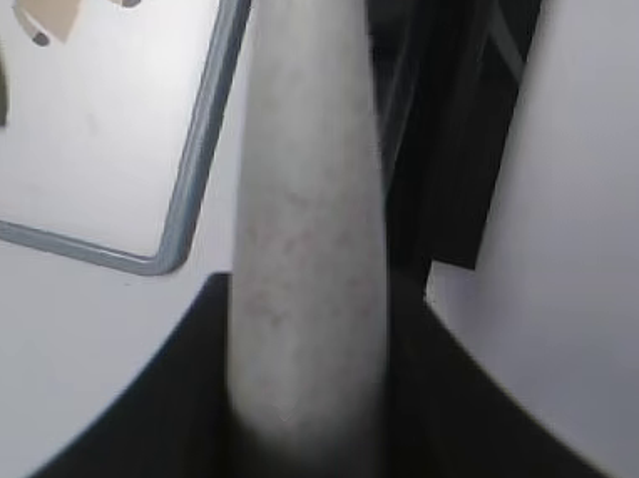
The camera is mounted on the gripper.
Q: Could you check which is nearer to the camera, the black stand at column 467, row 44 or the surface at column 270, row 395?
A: The surface at column 270, row 395
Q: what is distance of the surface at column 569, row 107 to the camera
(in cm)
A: ~31.5 cm
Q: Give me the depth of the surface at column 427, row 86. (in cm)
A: ~20.1 cm
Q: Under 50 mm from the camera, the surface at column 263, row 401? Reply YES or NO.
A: NO
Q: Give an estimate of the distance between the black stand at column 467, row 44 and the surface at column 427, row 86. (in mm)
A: ~14 mm
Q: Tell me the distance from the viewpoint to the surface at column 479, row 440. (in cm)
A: ~7.8 cm
